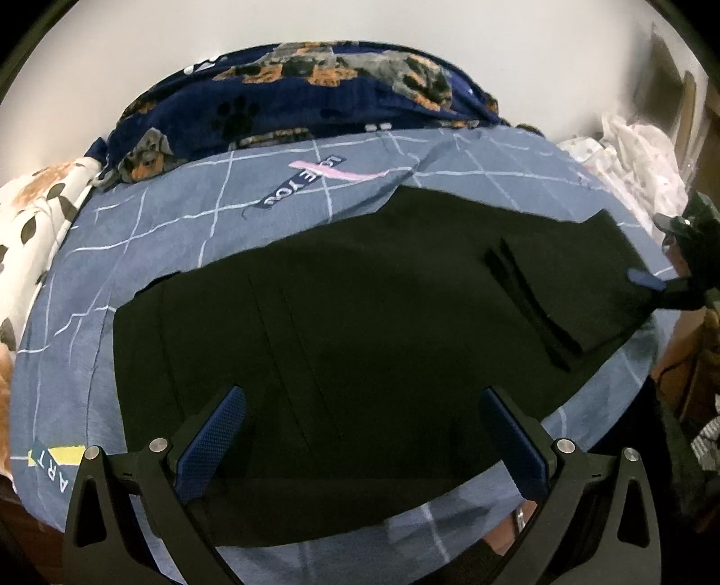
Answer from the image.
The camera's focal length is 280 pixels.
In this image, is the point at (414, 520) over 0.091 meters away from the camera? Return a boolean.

true

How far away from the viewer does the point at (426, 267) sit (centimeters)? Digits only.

20.0

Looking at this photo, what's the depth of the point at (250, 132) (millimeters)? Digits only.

331

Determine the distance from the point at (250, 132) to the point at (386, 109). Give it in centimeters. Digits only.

22.0

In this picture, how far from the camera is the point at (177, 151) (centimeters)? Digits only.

30.6

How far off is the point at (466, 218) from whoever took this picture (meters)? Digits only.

0.247

